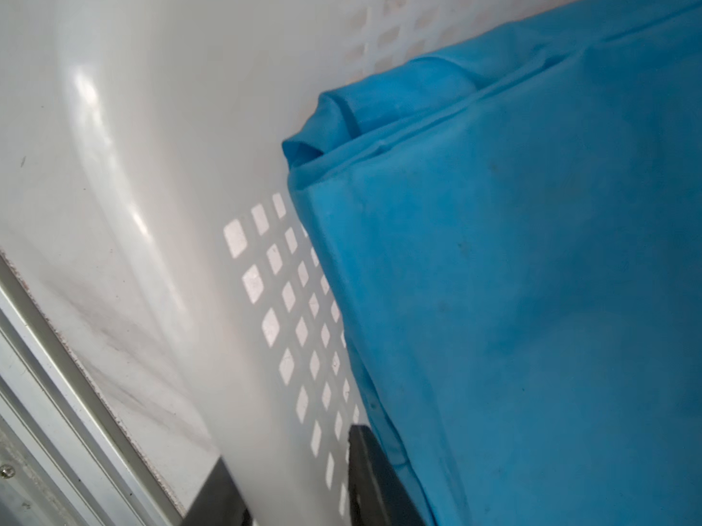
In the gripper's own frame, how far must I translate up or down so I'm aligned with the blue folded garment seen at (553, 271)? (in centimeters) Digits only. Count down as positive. -2.7
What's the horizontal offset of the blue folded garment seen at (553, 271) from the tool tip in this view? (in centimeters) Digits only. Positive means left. -9.9
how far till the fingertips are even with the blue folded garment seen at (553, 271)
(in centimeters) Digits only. 5.1
